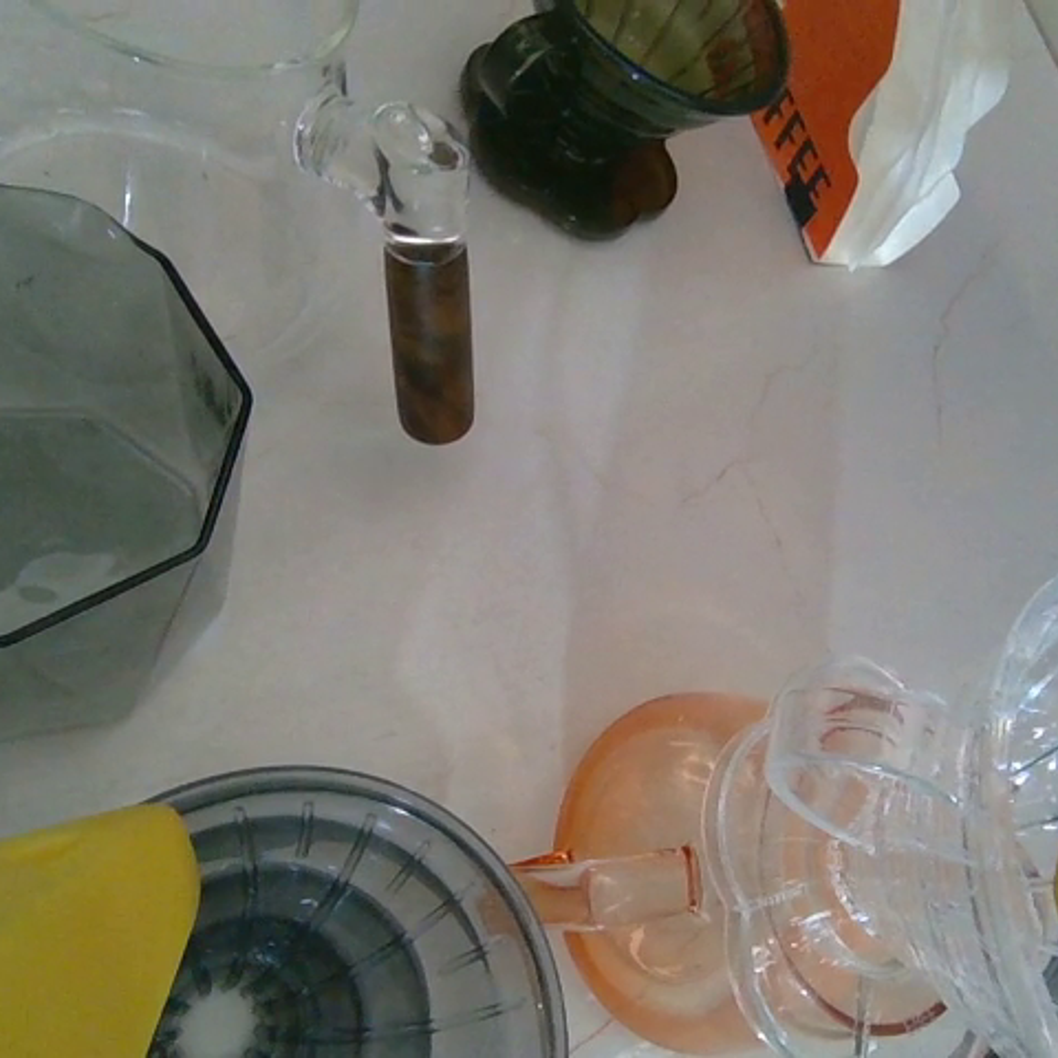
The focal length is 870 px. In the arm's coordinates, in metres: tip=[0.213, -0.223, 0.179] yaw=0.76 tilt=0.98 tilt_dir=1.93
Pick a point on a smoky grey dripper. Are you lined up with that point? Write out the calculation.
Smoky grey dripper: pixel (347, 926)
Going straight down, the gripper lands at: (376, 884)
Gap right in the image ≈ -0.001 m
Gap up in the image ≈ -0.008 m
Image right, in the arm's axes = (cos(yaw), sin(yaw)) = (cos(0.76), sin(0.76)) = (0.725, 0.689)
Image up, in the arm's axes = (-sin(yaw), cos(yaw)) = (-0.689, 0.725)
Move = gap right × image right + gap up × image up = -0.001 × (0.725, 0.689) + (-0.008) × (-0.689, 0.725) = (0.005, -0.006) m
Goal = tip + move = (0.213, -0.223) + (0.005, -0.006) = (0.218, -0.229) m
Distance to move = √(0.005² + (-0.006)²) = 0.008 m
Lined up (within 0.02 m)? 0.008 < 0.02, so yes
